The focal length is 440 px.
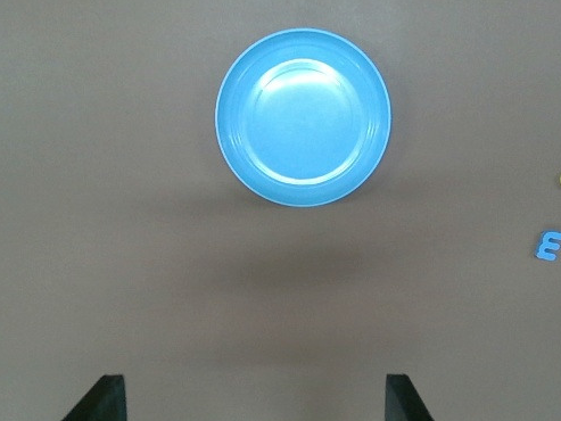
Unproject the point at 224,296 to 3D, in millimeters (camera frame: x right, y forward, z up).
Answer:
(-73, 577, -113)

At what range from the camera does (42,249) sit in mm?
571

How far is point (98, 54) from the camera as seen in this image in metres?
0.510

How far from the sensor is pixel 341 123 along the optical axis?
51.4 cm

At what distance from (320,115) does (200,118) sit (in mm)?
141

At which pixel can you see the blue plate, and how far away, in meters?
[303, 117], 0.514 meters

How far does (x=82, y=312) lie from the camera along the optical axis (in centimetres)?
59.1

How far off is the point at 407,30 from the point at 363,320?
1.174ft

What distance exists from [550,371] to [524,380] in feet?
0.119

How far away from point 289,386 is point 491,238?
1.088ft

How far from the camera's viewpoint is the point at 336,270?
0.562m

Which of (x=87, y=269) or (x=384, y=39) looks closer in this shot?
(x=384, y=39)

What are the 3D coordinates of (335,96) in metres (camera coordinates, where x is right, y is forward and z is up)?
(0.063, 0.507, 0.131)

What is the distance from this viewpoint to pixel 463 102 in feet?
1.666

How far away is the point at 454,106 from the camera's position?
50.9cm

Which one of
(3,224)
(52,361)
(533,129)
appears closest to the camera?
(533,129)

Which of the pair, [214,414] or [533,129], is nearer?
[533,129]

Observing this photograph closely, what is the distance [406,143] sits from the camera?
52.2 cm
